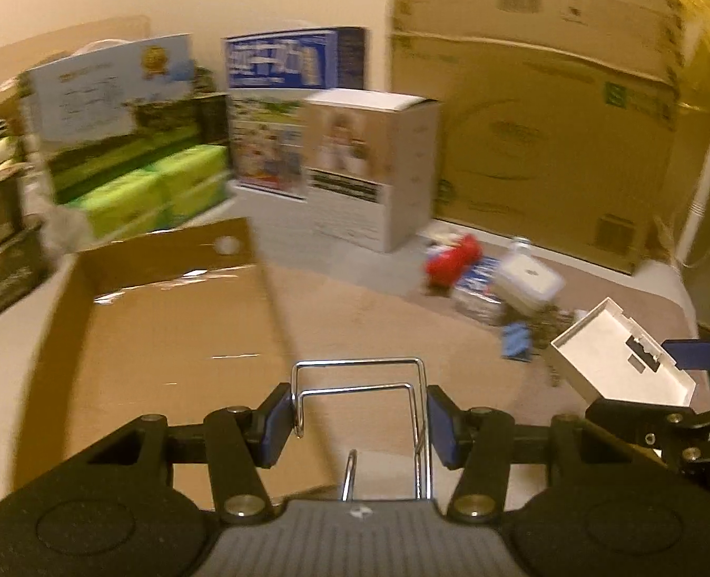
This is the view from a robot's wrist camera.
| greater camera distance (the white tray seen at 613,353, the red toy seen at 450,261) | The red toy |
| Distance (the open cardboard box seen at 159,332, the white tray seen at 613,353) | 386mm |
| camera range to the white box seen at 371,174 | 437mm |
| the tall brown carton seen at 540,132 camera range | 428mm |
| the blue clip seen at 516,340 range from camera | 344mm |
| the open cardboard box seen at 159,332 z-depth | 357mm |
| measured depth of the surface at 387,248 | 481mm |
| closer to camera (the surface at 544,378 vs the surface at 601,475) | The surface at 601,475 |
